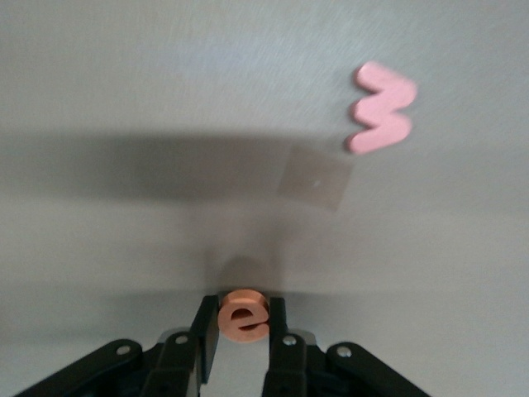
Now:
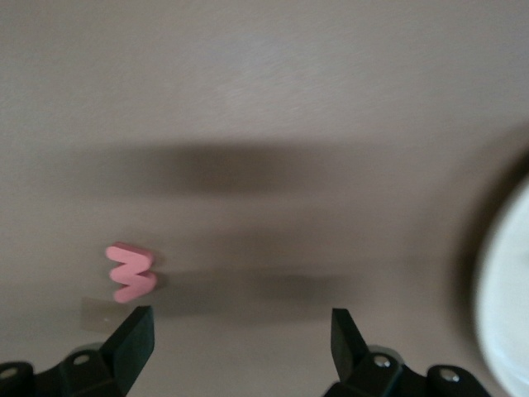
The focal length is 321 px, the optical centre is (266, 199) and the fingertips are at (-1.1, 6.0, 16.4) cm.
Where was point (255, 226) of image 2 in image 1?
out of view
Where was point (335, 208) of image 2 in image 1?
out of view
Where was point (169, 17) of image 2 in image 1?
out of view
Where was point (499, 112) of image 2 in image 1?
out of view
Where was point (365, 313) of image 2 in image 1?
out of view
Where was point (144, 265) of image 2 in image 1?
[406, 97]
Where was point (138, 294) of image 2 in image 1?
[386, 141]
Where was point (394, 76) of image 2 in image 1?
out of view
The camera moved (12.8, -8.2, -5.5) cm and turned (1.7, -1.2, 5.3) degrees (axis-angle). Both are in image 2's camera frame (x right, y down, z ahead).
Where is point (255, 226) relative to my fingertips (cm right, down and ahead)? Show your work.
Match in image 1: out of view, so can't triangulate
Depth by eye ~ 19.0 cm
Right of the camera = (x - centre x) * depth / focal length = (255 - 266) * 19.0 / 321 = -0.7 cm
Down from the camera = (y - centre y) * depth / focal length = (226 - 199) * 19.0 / 321 = 1.6 cm
From the fingertips = (right, down, depth) - fingertips = (-0.7, 1.6, 19.0) - (-1.1, 6.0, 16.4) = (0.4, -4.4, 2.6) cm
If I closed now, would that point be between the fingertips? no
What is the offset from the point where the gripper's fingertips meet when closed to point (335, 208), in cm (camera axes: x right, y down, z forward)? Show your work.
Match in image 1: out of view, so can't triangulate
Depth by eye ~ 18.9 cm
Right of the camera = (x - centre x) * depth / focal length = (335 - 266) * 18.9 / 321 = 4.1 cm
Down from the camera = (y - centre y) * depth / focal length = (208 - 199) * 18.9 / 321 = 0.5 cm
From the fingertips = (right, down, depth) - fingertips = (4.1, 0.5, 18.9) - (-1.1, 6.0, 16.4) = (5.2, -5.5, 2.5) cm
If I closed now, would that point be between the fingertips? no
